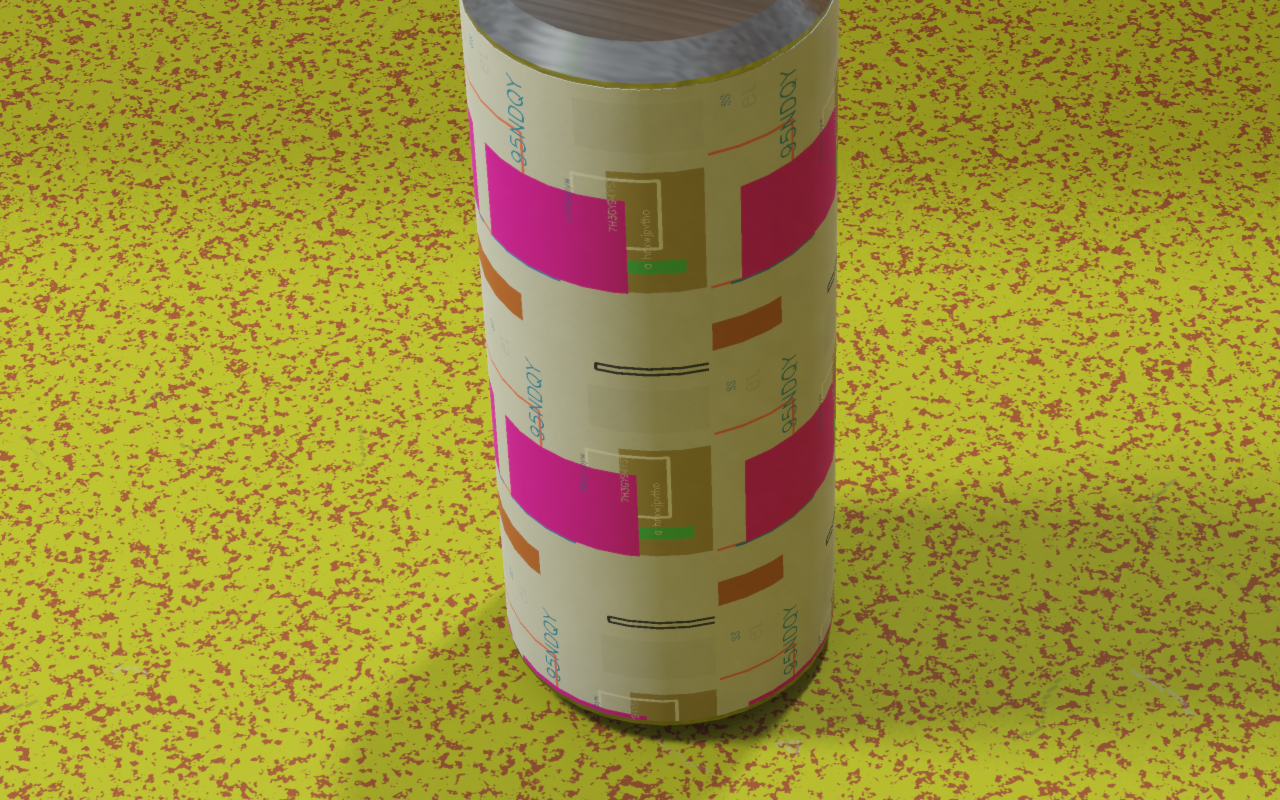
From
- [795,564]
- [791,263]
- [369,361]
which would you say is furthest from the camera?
[369,361]

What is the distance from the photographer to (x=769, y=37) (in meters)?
0.492

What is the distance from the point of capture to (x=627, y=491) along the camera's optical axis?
0.538 metres

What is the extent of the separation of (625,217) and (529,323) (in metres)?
0.030

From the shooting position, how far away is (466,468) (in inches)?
24.53

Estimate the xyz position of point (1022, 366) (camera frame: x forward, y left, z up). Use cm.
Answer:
(63.8, -6.7, 0.6)

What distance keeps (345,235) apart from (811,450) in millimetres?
151

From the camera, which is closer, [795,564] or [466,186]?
[795,564]

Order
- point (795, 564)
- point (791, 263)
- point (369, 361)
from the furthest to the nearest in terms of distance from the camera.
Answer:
point (369, 361)
point (795, 564)
point (791, 263)

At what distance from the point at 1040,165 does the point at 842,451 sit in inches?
3.43

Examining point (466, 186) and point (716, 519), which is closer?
point (716, 519)

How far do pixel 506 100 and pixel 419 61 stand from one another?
21.3cm

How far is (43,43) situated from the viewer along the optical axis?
718 millimetres

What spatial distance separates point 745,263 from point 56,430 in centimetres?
17.0

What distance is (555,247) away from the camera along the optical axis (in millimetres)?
511

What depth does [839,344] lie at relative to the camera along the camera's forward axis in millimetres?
644

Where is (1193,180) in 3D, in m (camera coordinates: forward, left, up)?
(0.675, -0.103, 0.041)

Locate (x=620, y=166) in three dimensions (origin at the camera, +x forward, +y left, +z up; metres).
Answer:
(0.497, 0.003, 0.032)

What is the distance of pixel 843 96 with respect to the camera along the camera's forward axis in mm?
698

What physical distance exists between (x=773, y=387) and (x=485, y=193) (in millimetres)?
51

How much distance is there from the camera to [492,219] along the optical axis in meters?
0.521

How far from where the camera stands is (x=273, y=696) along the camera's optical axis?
584 millimetres

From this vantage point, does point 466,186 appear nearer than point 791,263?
No
